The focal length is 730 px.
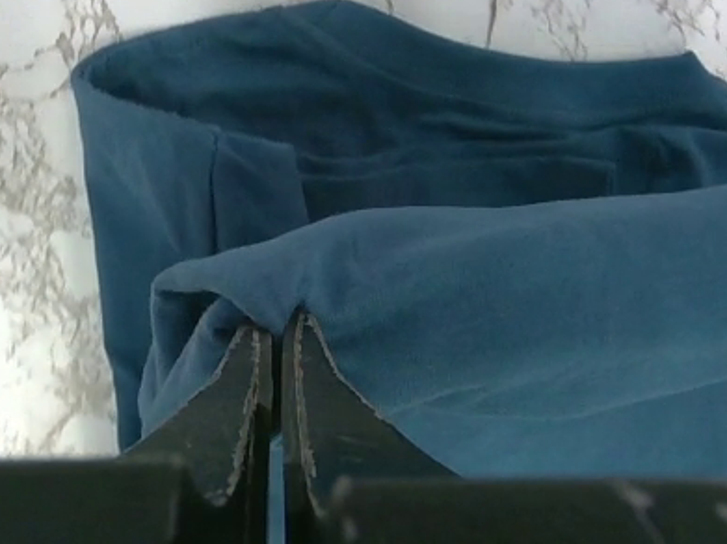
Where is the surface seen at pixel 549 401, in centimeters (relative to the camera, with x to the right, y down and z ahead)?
(4.4, 3.1, 18.2)

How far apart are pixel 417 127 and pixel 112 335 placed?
0.446ft

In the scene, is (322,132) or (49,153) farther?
(322,132)

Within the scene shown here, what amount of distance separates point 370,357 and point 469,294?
0.03 metres

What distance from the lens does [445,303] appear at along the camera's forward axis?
15.6 centimetres

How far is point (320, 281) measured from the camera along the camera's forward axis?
0.475 ft

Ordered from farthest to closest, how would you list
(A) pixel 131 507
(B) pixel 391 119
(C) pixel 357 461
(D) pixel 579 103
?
1. (D) pixel 579 103
2. (B) pixel 391 119
3. (C) pixel 357 461
4. (A) pixel 131 507

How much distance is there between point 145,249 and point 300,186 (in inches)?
2.29

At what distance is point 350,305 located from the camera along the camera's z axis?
14.8 centimetres

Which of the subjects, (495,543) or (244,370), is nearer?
(495,543)

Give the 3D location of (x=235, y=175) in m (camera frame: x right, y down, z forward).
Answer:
(-0.044, -0.033, 0.246)

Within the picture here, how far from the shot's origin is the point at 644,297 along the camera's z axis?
17.2 cm

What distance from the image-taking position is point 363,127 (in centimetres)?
27.0

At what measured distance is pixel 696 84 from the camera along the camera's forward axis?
31.3 cm

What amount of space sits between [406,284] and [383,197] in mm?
121

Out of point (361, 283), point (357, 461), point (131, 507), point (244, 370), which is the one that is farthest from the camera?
point (361, 283)

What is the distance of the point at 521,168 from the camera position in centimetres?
28.4

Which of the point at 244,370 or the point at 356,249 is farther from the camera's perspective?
the point at 356,249

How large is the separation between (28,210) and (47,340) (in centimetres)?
4.7

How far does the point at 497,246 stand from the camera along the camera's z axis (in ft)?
0.53

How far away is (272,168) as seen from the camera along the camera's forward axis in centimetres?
24.9

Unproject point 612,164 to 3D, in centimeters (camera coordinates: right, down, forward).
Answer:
(9.7, -4.3, 29.6)
